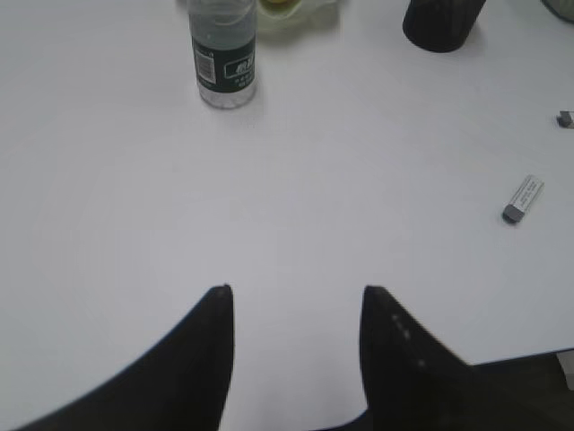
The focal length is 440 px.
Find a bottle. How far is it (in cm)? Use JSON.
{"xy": [221, 24], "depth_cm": 36.3}
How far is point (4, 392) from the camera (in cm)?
30.2
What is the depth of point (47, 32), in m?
0.479
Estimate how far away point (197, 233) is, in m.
0.373
